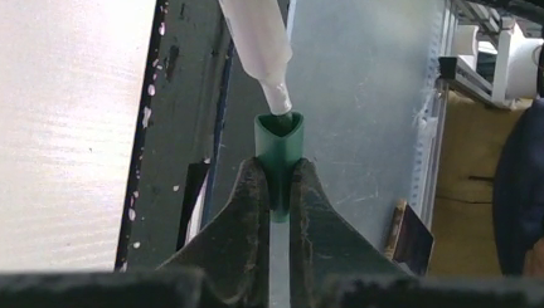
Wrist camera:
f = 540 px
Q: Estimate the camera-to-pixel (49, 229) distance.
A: 10.0 in
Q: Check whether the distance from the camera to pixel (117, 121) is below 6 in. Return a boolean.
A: false
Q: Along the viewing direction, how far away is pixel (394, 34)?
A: 22.3 in
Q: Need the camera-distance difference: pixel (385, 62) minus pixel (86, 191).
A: 11.4 in
